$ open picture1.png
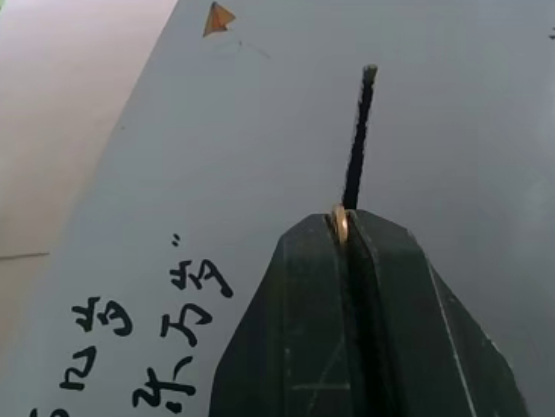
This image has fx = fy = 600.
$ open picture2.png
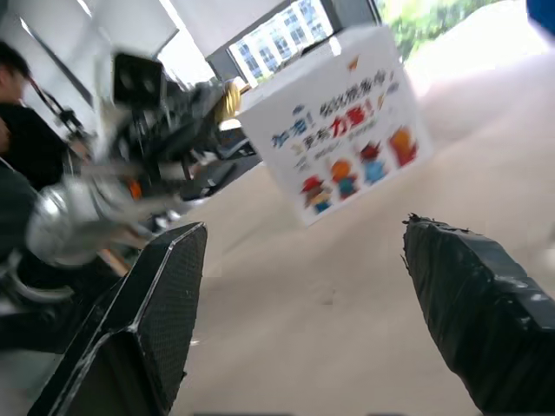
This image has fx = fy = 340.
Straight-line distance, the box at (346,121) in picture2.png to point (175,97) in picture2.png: 0.17m.
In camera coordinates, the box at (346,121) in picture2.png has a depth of 0.34m.
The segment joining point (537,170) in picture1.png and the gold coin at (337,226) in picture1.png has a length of 0.05m.
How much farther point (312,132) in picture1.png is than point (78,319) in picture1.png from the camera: 0.02m.
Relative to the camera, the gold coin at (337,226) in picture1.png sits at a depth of 0.09m.
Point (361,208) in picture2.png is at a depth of 0.36m.
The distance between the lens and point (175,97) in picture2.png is 0.25m.
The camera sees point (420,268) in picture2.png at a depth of 0.09m.
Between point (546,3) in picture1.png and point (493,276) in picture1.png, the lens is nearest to point (493,276) in picture1.png.
